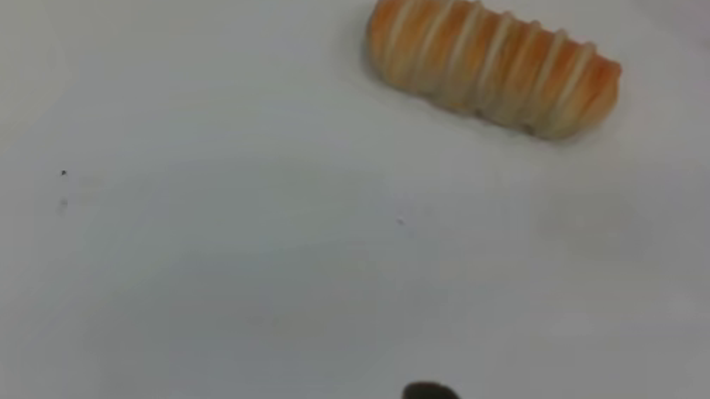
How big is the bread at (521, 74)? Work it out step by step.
Physical size ≈ 13.4 cm
Opposite edges: (368, 23), (612, 105)
Size in pixels = √((612 - 368)² + (105 - 23)²) = 257 px
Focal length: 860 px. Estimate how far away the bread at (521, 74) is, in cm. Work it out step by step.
Distance from the camera = focal length · physical size / size in pixels = 860 · 13.4 / 257 = 44.8 cm
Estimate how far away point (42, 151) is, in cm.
47.2
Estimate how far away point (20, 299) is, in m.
0.426
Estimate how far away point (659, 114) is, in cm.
47.9
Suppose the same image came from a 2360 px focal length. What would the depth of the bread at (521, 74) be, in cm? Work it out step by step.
Distance from the camera = focal length · physical size / size in pixels = 2360 · 13.4 / 257 = 123.1 cm
